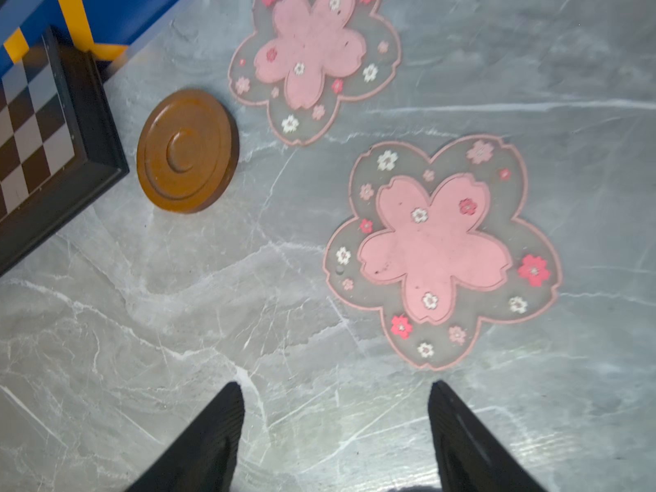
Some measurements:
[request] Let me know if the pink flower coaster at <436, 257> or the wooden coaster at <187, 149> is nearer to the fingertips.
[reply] pink flower coaster
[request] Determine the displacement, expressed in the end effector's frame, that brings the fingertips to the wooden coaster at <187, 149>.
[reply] left 5.3 inches, up 1.6 inches, forward 8.2 inches
